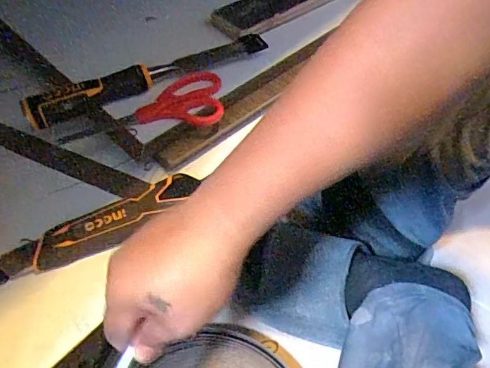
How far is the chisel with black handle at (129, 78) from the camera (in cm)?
49.8
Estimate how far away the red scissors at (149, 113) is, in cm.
47.9
